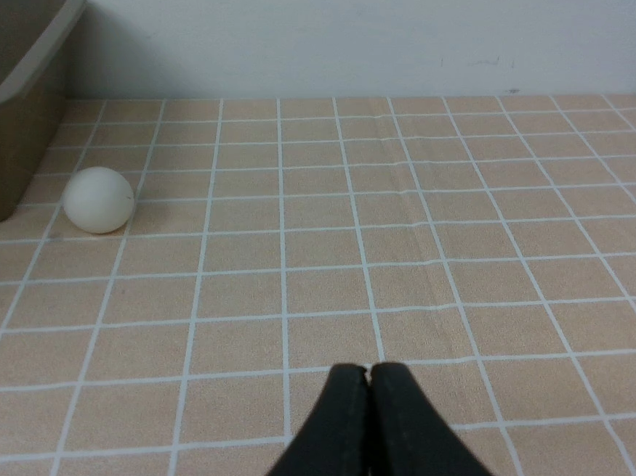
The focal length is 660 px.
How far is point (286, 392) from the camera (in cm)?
31.2
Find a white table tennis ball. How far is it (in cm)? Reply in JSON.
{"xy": [98, 201], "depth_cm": 39.2}
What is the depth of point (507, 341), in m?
0.339
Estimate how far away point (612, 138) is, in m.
0.509
